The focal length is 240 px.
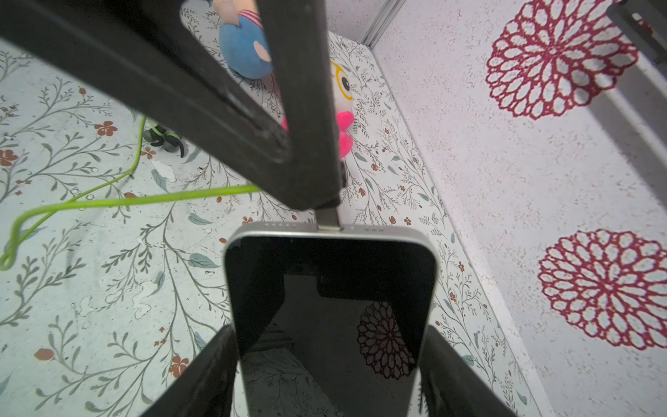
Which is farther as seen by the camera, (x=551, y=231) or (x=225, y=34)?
(x=551, y=231)

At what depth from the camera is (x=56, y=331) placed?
18.4cm

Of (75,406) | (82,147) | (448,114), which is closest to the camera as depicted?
(75,406)

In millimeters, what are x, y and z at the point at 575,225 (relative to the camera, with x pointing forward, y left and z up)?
(418, -415, -27)

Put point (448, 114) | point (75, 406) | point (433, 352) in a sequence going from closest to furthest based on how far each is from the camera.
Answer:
point (433, 352)
point (75, 406)
point (448, 114)

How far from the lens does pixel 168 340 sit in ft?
0.71

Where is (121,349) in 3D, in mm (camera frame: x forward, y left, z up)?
(199, 179, -111)

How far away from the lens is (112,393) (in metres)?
0.19

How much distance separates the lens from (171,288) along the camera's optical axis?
23.3 cm

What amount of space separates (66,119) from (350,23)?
26.70 inches

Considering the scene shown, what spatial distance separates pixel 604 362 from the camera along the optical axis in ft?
1.33

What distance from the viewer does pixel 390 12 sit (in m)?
0.67

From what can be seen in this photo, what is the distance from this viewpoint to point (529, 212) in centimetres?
46.8

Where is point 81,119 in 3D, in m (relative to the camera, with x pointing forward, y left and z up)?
(0.250, 0.272, 0.089)

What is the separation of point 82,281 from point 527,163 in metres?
0.66

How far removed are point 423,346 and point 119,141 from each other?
343 millimetres

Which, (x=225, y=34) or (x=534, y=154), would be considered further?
(x=534, y=154)

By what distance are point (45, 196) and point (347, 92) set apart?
39.2 centimetres

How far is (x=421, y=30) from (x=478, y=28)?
150mm

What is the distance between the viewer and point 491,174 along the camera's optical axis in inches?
20.18

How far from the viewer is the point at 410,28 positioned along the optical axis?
24.87 inches

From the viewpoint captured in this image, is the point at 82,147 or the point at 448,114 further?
the point at 448,114

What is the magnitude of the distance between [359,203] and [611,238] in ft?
1.31
